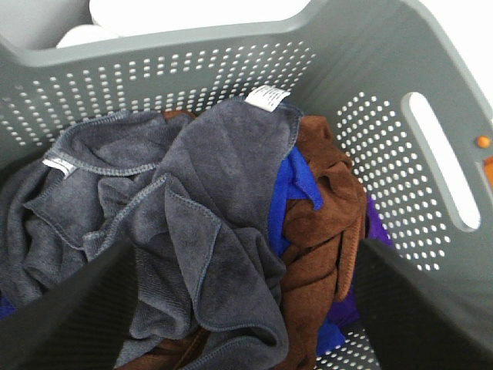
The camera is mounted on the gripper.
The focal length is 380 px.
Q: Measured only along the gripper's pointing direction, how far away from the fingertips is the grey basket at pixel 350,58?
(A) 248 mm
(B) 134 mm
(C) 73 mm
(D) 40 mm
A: (A) 248 mm
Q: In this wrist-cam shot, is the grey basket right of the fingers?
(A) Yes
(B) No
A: (A) Yes
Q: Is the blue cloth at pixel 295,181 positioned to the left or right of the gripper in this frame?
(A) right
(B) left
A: (A) right
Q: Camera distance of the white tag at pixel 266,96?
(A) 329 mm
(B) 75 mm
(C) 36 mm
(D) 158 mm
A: (A) 329 mm
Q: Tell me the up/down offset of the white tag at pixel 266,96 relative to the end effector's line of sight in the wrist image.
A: Up: 13 mm
